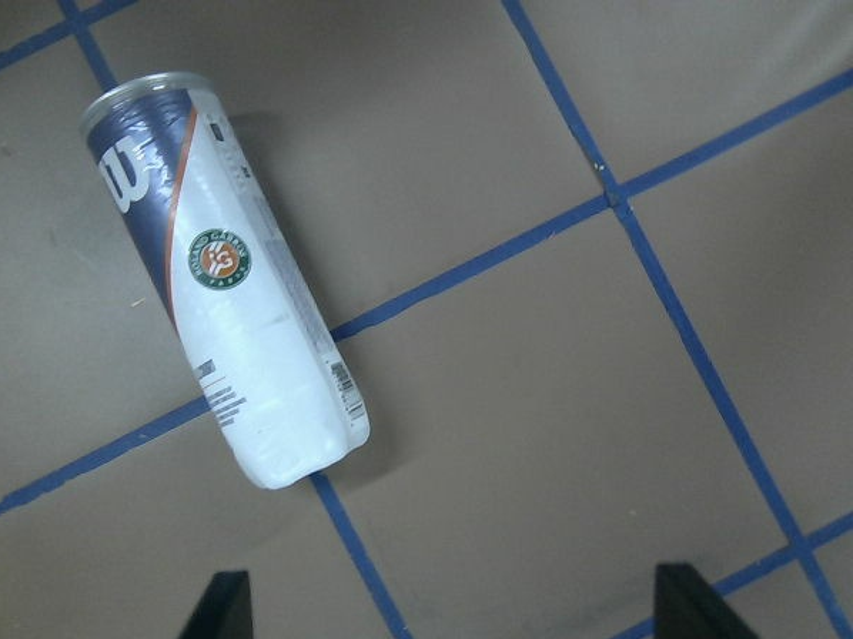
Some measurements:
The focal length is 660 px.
(1) Horizontal and vertical move so the jaws point at the round logo seen at (217, 256)? In millimetres, please.
Solution: 102 millimeters left; 84 millimeters up
(2) By how much should the gripper move forward to bring its tips level with the round logo seen at (217, 256)? In millimetres, please.
Solution: 172 millimeters
